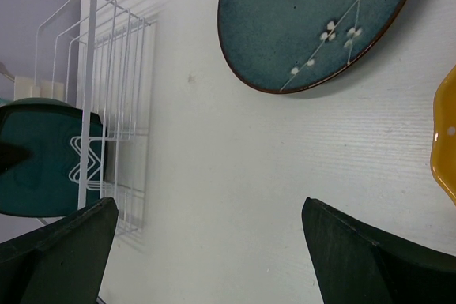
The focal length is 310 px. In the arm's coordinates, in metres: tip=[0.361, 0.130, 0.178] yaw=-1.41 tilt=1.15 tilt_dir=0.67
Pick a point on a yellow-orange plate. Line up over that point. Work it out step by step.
Yellow-orange plate: at (451, 142)
Going straight down, the gripper lands at: (360, 193)
Offset right in the image ≈ 0.068 m
Offset up in the image ≈ 0.036 m
Image right, in the arm's axes = (cos(yaw), sin(yaw)) = (cos(-1.41), sin(-1.41)) = (0.160, -0.987)
Image up, in the arm's axes = (-sin(yaw), cos(yaw)) = (0.987, 0.160)
Move = offset right × image right + offset up × image up = 0.068 × (0.160, -0.987) + 0.036 × (0.987, 0.160) = (0.046, -0.061) m
Target = tip + move = (0.361, 0.130) + (0.046, -0.061) = (0.407, 0.069) m
Length of the move = √(0.046² + (-0.061)²) = 0.076 m
Lined up before the move (within 0.02 m)? 0.076 ≥ 0.02, so no
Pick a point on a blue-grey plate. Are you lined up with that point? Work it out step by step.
Blue-grey plate: at (313, 28)
Going straight down, the gripper lands at: (360, 193)
Offset right in the image ≈ -0.033 m
Offset up in the image ≈ 0.155 m
Image right, in the arm's axes = (cos(yaw), sin(yaw)) = (cos(-1.41), sin(-1.41)) = (0.160, -0.987)
Image up, in the arm's axes = (-sin(yaw), cos(yaw)) = (0.987, 0.160)
Move = offset right × image right + offset up × image up = -0.033 × (0.160, -0.987) + 0.155 × (0.987, 0.160) = (0.148, 0.057) m
Target = tip + move = (0.361, 0.130) + (0.148, 0.057) = (0.509, 0.187) m
Length of the move = √(0.148² + 0.057²) = 0.159 m
Lined up (within 0.02 m)? 0.159 ≥ 0.02, so no
